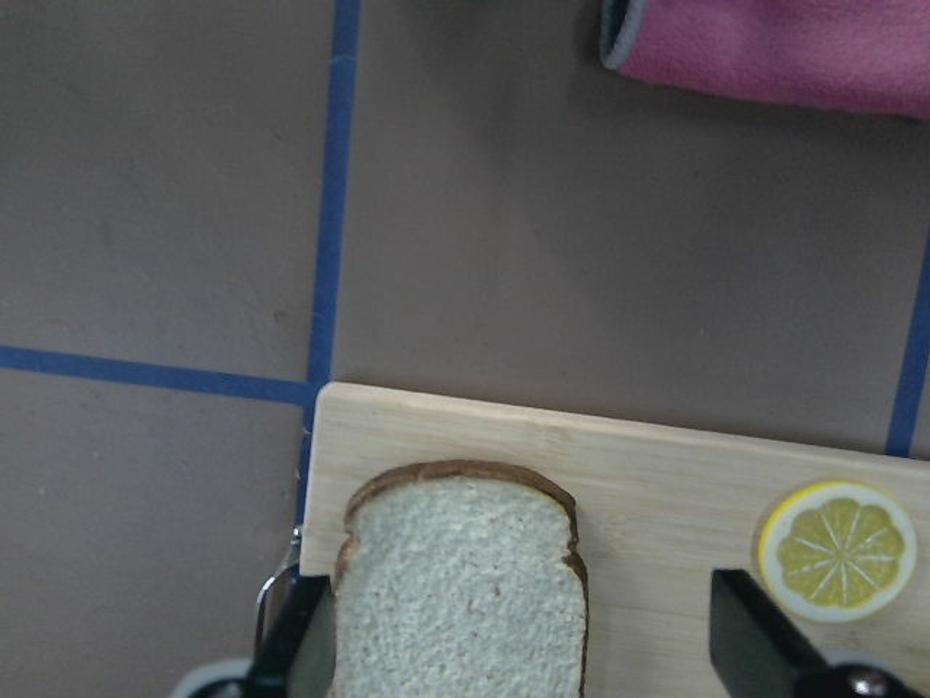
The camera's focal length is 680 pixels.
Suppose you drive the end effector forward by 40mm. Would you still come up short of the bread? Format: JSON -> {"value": true}
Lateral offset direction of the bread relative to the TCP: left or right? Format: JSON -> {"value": "left"}
